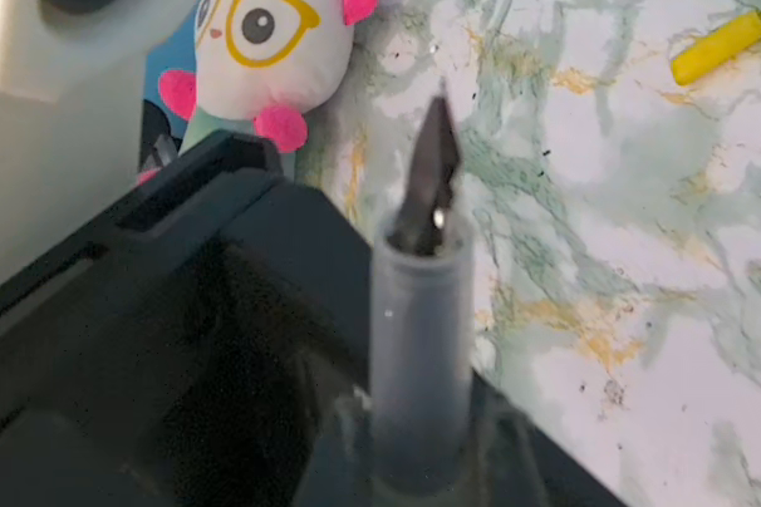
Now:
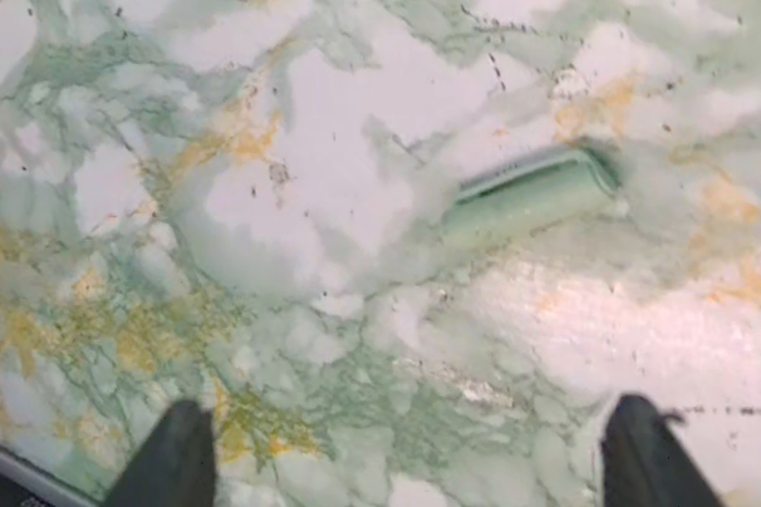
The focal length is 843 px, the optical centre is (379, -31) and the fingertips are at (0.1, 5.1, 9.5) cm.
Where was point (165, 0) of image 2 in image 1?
[592, 175]
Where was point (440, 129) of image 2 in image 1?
out of view
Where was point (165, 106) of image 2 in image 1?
[543, 255]
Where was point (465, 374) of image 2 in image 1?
out of view
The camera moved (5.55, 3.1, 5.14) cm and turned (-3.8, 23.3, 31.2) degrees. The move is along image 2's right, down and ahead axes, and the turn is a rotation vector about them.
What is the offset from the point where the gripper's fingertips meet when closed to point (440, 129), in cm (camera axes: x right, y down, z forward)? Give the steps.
In image 1: out of view, so can't triangulate
Depth by eye ≈ 27.8 cm
Right of the camera ≈ 2.0 cm
Down from the camera ≈ 4.9 cm
From the fingertips = (right, down, depth) - fingertips = (2.0, 4.9, 27.8) - (0.1, 5.1, 9.5) = (1.9, -0.2, 18.3) cm
Between the fingers? no
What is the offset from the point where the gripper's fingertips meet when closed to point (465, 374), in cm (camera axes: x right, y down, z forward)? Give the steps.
In image 1: out of view, so can't triangulate
Depth by eye ≈ 27.7 cm
Right of the camera ≈ 2.8 cm
Down from the camera ≈ 12.5 cm
From the fingertips = (right, down, depth) - fingertips = (2.8, 12.5, 27.7) - (0.1, 5.1, 9.5) = (2.7, 7.4, 18.2) cm
Between the fingers? no
